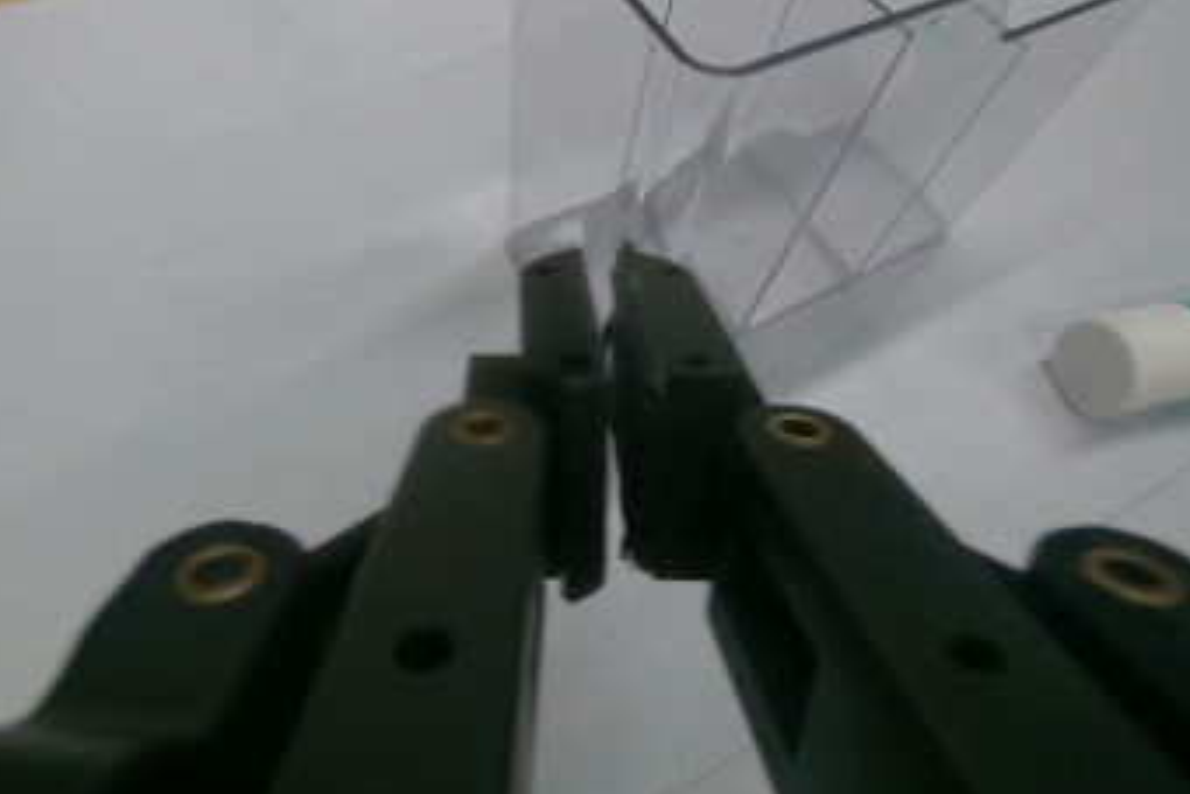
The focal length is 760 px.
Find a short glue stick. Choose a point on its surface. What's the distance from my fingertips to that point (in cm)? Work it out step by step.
Where the fingertips would meet: pixel (579, 355), depth ≈ 10.8 cm
Short glue stick: pixel (1146, 358), depth ≈ 18.5 cm
Ahead = object depth - fingertip depth = 18.5 - 10.8 = 7.7 cm
Right of the fingertips ≈ 14.3 cm
Down from the fingertips ≈ -0.3 cm
Straight-line distance = sqrt(ahead^2 + right^2 + down^2) = sqrt(7.7^2 + 14.3^2 + (-0.3)^2) = 16.2 cm
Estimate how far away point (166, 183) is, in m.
0.218
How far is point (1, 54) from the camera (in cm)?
23.6
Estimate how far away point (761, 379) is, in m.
0.202
